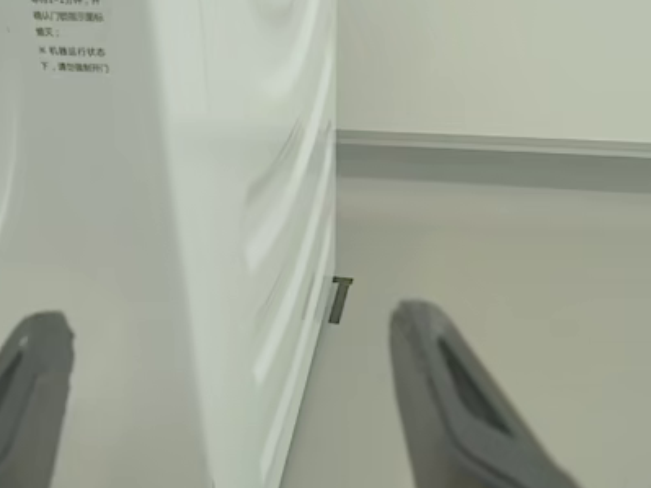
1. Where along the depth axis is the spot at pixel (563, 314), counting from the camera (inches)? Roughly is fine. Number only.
33
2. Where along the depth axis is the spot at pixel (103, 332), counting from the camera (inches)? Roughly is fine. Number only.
15
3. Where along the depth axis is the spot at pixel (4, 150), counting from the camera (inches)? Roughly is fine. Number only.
13
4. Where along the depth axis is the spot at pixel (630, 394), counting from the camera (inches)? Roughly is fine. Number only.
30
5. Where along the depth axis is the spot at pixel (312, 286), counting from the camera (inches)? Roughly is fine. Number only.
28
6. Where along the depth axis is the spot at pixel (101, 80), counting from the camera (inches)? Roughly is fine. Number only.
12
